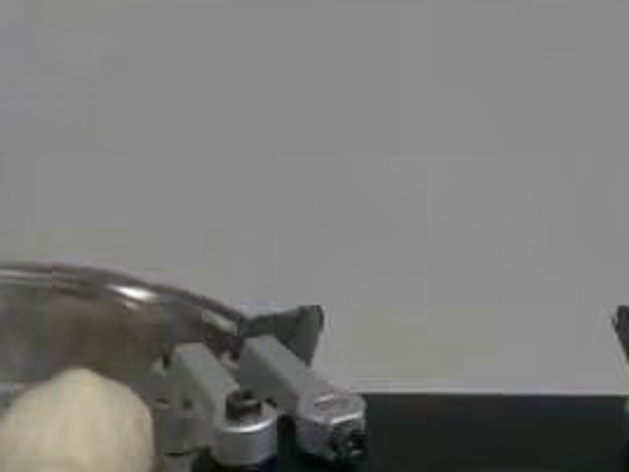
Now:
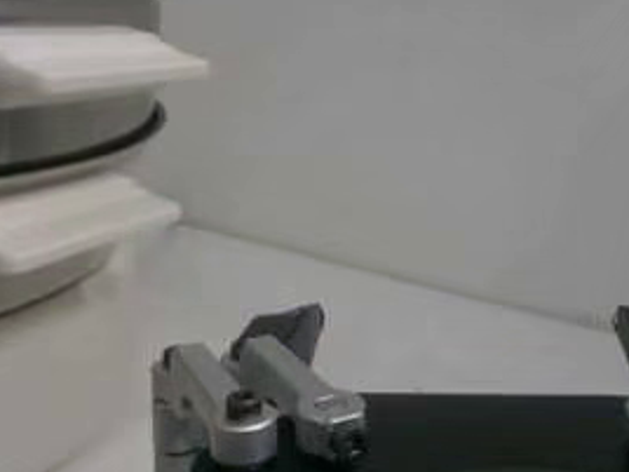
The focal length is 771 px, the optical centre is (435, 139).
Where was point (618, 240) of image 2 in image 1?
out of view
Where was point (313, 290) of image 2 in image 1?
out of view
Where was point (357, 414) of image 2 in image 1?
on the gripper
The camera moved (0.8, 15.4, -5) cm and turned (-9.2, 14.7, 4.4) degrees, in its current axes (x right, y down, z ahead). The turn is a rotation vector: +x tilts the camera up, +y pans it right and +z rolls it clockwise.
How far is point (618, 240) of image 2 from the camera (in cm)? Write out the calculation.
Match in image 1: out of view, so can't triangulate
Depth by eye ≈ 55.7 cm
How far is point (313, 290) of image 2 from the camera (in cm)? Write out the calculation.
Match in image 1: out of view, so can't triangulate
Depth by eye ≈ 56.2 cm
